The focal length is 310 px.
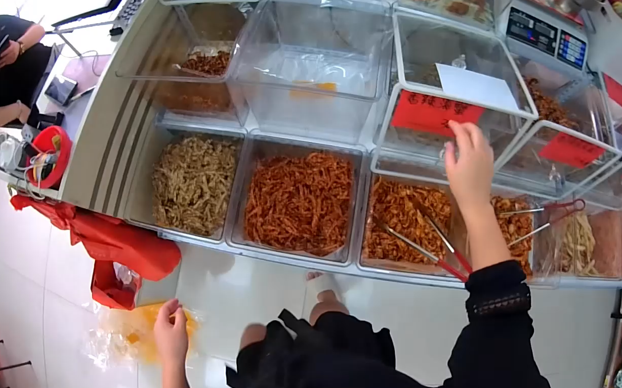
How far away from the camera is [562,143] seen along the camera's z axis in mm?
493

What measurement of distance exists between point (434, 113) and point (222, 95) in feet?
1.74

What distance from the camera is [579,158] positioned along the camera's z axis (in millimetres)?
514

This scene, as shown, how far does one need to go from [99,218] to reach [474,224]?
877mm

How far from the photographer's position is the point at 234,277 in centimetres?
160.4

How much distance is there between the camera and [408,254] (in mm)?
822

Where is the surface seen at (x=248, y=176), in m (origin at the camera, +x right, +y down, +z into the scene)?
(-0.165, -0.046, 0.808)

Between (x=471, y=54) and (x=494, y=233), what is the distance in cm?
57.9

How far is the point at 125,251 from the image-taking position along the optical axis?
808 millimetres

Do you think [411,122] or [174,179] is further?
[174,179]

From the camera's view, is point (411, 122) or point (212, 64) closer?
point (411, 122)

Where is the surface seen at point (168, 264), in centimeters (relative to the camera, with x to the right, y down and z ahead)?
(-49.1, 23.8, 97.2)

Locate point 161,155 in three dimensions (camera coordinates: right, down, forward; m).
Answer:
(-0.421, -0.108, 0.803)

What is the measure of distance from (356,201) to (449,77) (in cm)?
35.1

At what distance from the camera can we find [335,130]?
2.511 feet

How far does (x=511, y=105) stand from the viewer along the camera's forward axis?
48.0 cm

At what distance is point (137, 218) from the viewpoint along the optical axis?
0.74 meters

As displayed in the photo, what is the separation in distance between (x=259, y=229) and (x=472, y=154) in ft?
1.70

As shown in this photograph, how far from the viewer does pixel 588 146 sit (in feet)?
1.53

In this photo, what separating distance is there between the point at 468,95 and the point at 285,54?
21.92 inches
